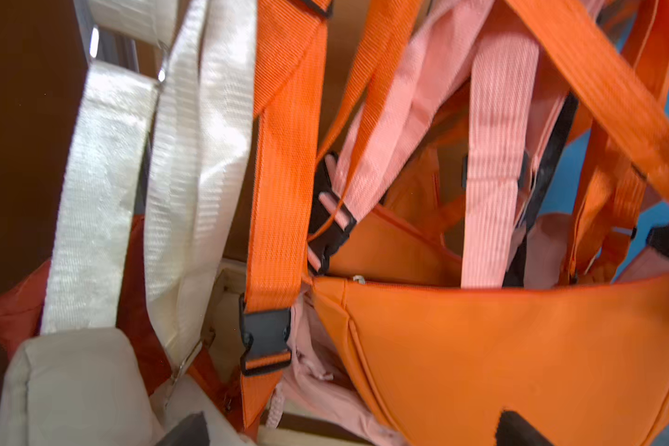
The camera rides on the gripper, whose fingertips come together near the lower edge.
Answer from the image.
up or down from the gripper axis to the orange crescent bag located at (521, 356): down
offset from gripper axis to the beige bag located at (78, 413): 12.8 cm to the left; 4.0 cm down
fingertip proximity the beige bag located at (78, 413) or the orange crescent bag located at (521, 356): the beige bag
